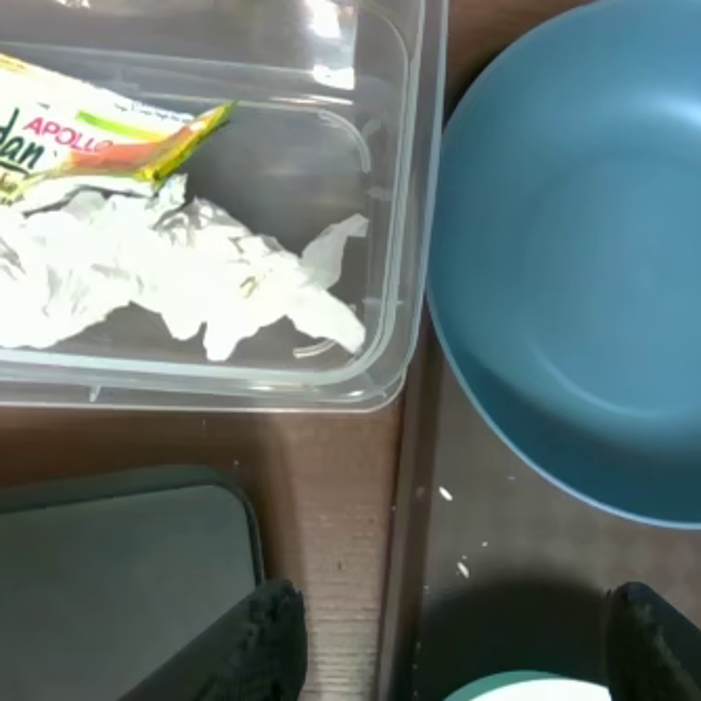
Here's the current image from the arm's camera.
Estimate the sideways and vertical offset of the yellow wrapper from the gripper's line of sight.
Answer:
left 16.8cm; up 4.7cm
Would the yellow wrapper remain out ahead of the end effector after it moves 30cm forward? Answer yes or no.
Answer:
no
